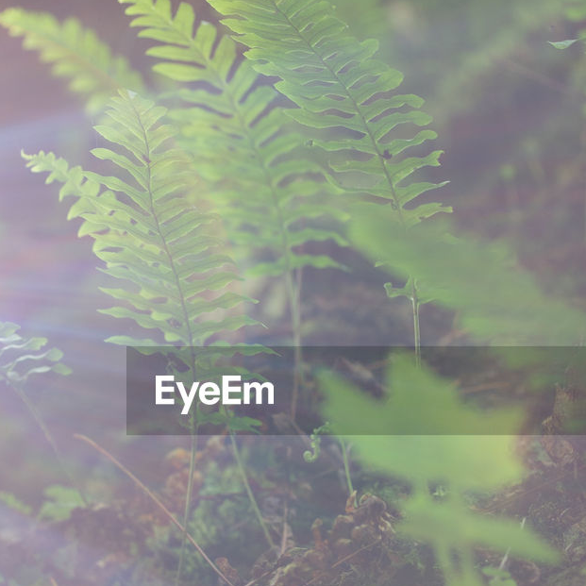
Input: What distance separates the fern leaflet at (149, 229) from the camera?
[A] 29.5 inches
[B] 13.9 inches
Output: [B]
